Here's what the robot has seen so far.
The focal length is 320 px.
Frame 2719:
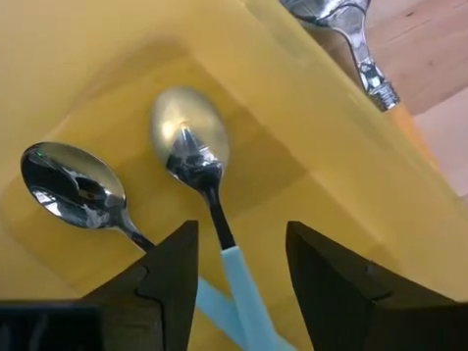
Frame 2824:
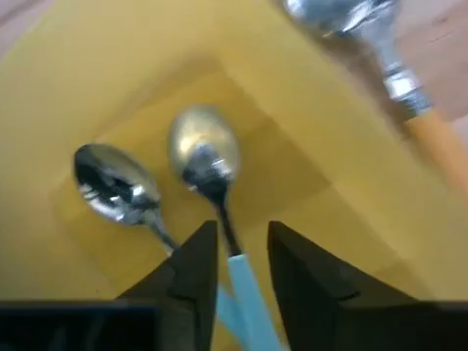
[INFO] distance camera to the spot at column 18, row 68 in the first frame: 4.9 inches.
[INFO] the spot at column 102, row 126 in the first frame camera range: 5.1 inches.
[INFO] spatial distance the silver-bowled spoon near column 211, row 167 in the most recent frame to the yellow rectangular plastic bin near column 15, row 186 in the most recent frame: 3.9 inches.
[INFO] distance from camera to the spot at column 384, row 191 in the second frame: 5.7 inches.
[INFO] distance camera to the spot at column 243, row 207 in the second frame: 5.8 inches.
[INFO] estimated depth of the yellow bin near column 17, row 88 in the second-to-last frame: 4.9 inches.
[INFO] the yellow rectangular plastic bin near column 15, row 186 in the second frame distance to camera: 5.7 inches.
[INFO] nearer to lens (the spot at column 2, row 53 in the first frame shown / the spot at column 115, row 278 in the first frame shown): The spot at column 115, row 278 in the first frame shown.
